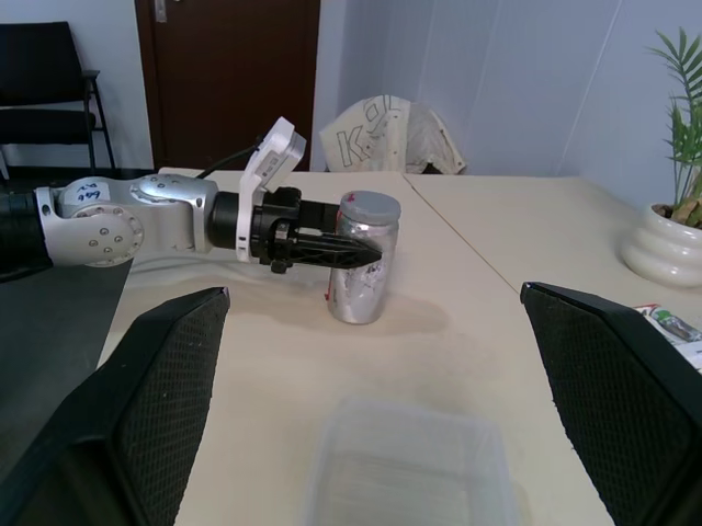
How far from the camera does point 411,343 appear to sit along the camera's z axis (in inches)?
15.53

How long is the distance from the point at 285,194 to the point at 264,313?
11.4 centimetres

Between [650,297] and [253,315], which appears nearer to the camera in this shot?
[253,315]

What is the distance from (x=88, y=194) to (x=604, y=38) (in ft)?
2.996

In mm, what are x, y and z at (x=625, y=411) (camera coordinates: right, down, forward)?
(43, 24, 67)

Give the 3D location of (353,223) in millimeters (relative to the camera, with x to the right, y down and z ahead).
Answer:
(5, -32, 361)

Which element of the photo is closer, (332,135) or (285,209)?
(285,209)

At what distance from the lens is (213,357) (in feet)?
0.304

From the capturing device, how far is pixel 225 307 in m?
0.103

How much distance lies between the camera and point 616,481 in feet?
0.227

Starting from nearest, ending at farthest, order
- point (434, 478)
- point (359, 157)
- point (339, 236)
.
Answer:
1. point (434, 478)
2. point (339, 236)
3. point (359, 157)

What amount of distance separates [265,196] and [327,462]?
207mm

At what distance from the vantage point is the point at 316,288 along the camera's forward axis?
1.477ft

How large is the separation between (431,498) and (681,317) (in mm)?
404

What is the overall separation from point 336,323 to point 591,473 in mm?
334

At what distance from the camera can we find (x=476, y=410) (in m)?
0.333

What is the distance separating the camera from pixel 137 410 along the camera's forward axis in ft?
0.198

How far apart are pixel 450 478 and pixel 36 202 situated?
343 mm

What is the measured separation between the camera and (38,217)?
0.303 meters

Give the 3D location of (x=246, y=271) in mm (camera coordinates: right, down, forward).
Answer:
(-107, 10, 460)

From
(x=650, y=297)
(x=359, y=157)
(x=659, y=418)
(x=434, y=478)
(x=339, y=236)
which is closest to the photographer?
(x=659, y=418)

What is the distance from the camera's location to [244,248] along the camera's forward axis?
1.168ft

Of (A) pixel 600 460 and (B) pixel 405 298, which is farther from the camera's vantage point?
(B) pixel 405 298
